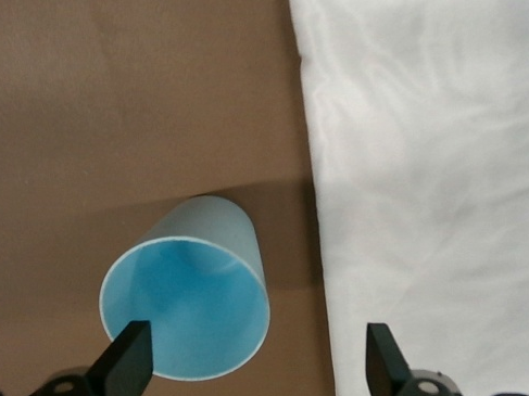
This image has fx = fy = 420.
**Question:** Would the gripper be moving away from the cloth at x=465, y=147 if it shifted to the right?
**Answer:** no

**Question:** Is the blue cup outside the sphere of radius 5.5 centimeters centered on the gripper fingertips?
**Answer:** yes

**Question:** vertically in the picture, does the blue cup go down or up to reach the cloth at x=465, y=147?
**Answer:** up

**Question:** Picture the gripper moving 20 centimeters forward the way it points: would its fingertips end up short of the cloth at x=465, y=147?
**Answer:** no

